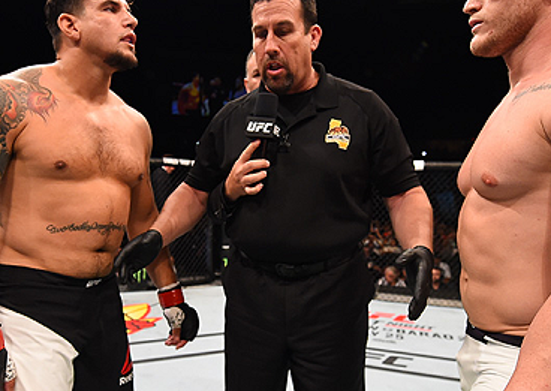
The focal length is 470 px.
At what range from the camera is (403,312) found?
497 centimetres

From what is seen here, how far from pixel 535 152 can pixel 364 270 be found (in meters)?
0.81

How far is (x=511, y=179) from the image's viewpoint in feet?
3.00

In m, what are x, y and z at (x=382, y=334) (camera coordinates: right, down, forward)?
(0.97, 1.26, 4.05)

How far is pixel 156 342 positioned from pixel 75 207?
2.70 metres

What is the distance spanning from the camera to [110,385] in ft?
4.84

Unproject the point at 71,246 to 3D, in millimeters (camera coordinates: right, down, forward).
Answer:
(-594, 156, 1399)

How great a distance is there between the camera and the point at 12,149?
137 cm

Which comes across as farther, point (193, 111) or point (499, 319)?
point (193, 111)

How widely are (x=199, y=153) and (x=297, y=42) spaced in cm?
54

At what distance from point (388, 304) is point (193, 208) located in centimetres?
405

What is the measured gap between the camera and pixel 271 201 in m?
1.51

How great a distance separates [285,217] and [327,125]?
34cm

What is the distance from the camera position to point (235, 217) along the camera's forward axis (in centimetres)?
157

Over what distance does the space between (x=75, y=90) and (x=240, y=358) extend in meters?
1.00

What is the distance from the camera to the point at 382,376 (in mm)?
3068

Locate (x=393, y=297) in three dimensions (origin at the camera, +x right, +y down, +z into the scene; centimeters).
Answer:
(151, 131, 578)

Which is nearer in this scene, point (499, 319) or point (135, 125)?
point (499, 319)

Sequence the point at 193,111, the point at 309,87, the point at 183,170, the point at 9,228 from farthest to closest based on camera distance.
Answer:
1. the point at 193,111
2. the point at 183,170
3. the point at 309,87
4. the point at 9,228

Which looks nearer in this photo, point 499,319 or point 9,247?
point 499,319

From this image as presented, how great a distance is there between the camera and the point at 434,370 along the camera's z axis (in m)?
3.18

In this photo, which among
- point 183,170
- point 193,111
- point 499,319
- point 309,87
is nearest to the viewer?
point 499,319

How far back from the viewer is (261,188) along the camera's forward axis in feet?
4.93
